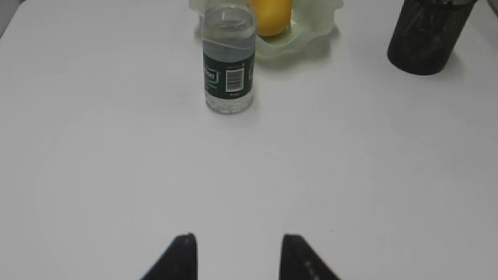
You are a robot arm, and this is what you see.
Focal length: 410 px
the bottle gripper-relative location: 0.003m to the left, 0.043m up and 0.340m forward
